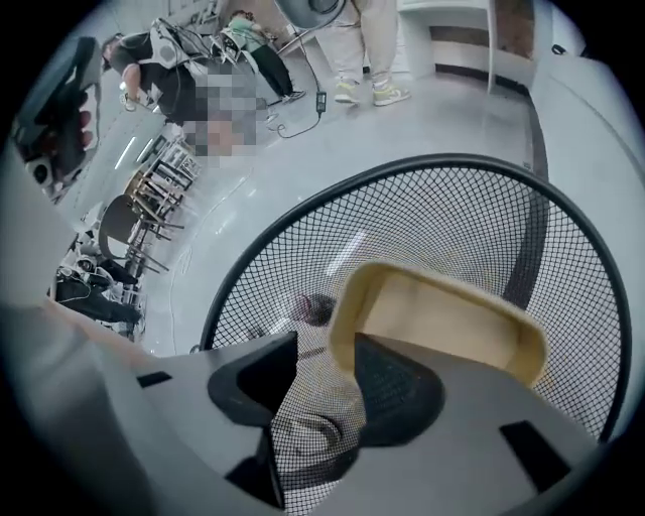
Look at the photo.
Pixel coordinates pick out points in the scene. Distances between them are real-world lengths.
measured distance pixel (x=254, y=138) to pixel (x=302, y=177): 45.9 in
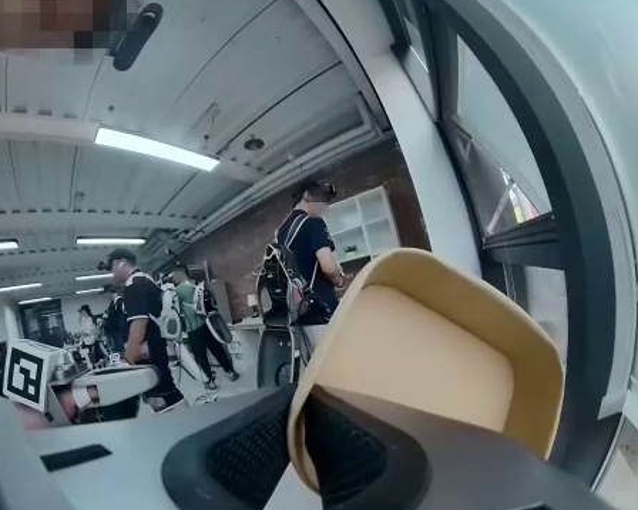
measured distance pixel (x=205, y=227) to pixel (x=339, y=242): 91.0 in
